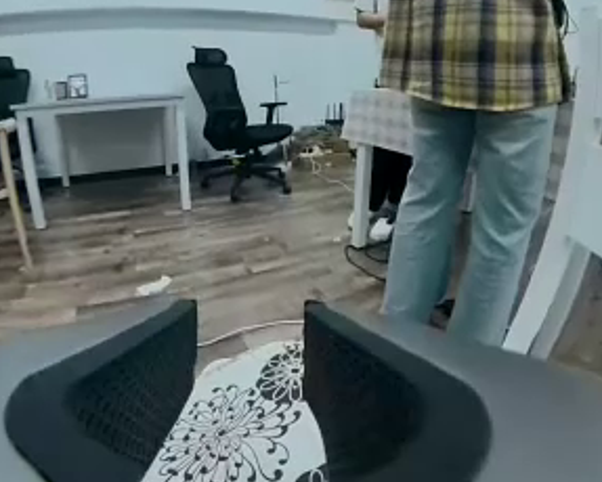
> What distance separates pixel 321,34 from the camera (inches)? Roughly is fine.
I'd say 105in.
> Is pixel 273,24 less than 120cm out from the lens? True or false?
false
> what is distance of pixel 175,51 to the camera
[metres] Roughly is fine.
About 2.10m.
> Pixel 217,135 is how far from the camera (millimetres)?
About 1979mm.
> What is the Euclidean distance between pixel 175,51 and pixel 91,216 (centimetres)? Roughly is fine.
~152cm
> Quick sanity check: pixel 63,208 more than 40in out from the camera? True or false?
true
